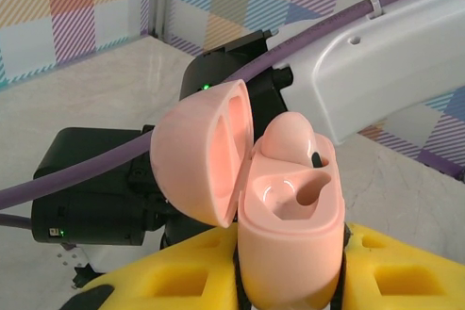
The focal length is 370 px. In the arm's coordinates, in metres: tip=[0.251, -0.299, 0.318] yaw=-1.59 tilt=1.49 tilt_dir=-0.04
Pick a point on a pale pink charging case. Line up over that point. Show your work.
Pale pink charging case: at (289, 254)
Where the gripper would land: (291, 245)
Offset right in the picture: about -0.007 m
Offset up in the picture: about -0.020 m
Picture right, in the arm's axes = (cos(yaw), sin(yaw)) = (cos(-1.59), sin(-1.59)) = (-0.019, -1.000)
Picture up, in the arm's axes = (-sin(yaw), cos(yaw)) = (1.000, -0.019)
Move = offset right * picture right + offset up * picture up = -0.007 * (-0.019, -1.000) + (-0.020) * (1.000, -0.019) = (-0.020, 0.007) m
Goal = tip + move = (0.251, -0.299) + (-0.020, 0.007) = (0.231, -0.292) m
Distance to move = sqrt((-0.020)^2 + 0.007^2) = 0.021 m
Lined up to begin with (within 0.02 m)? 0.021 >= 0.02, so no
